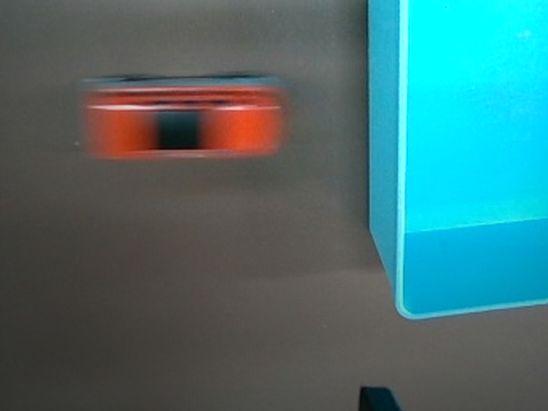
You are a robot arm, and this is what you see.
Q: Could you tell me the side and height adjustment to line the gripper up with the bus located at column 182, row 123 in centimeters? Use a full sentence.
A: To center the bus located at column 182, row 123 on the tool axis, the gripper moves 1.4 cm to the left and 6.7 cm up.
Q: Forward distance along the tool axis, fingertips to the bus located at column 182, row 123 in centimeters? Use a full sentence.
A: The bus located at column 182, row 123 lies ahead of the gripper tips, along the gripper axis, by 25.9 cm.
